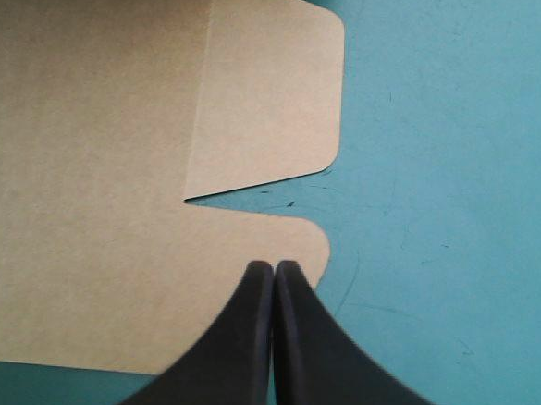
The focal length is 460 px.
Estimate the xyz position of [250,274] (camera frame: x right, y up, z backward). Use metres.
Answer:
(-0.005, -0.017, -0.108)

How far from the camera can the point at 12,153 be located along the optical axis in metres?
0.292

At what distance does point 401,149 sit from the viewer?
31.0cm

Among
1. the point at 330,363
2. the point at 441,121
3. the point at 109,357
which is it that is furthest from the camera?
the point at 441,121

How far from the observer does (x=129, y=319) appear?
0.902 ft

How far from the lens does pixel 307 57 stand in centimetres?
32.1

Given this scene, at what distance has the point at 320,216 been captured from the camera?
296 mm

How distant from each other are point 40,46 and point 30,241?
0.442 feet

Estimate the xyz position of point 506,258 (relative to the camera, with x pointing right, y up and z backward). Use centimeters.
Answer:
(15.1, -3.6, -29.9)

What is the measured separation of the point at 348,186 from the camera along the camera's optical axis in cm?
30.2

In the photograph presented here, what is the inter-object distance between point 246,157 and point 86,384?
163 mm

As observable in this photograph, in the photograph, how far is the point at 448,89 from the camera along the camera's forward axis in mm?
322

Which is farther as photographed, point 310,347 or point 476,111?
point 476,111

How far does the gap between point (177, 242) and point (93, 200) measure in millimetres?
59

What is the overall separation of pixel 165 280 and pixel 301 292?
195 millimetres

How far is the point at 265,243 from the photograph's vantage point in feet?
0.952

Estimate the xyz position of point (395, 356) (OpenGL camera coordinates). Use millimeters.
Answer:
(74, -92, -282)

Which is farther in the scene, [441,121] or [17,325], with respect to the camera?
[441,121]

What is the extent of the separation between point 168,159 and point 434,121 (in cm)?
18.3

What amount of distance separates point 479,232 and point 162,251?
0.668ft

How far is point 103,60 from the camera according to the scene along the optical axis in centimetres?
31.1

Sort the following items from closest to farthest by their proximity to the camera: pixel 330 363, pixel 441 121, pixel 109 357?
pixel 330 363 → pixel 109 357 → pixel 441 121

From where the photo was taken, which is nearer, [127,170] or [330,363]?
[330,363]
